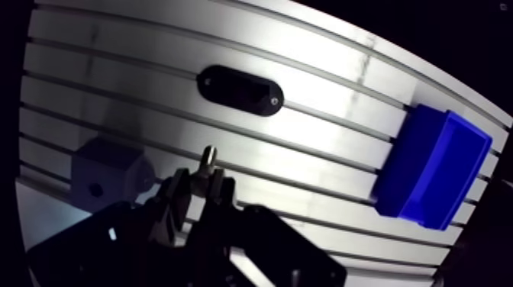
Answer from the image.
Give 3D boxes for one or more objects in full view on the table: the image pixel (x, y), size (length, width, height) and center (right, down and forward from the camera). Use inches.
1. black oval plate: [221, 85]; [4.1, 1.7, 0.8]; [-0.8, -2.5, 13.4] in
2. blue plastic bin: [437, 156]; [6.4, 4.5, 3.0]; [9.6, 1.4, 13.9] in

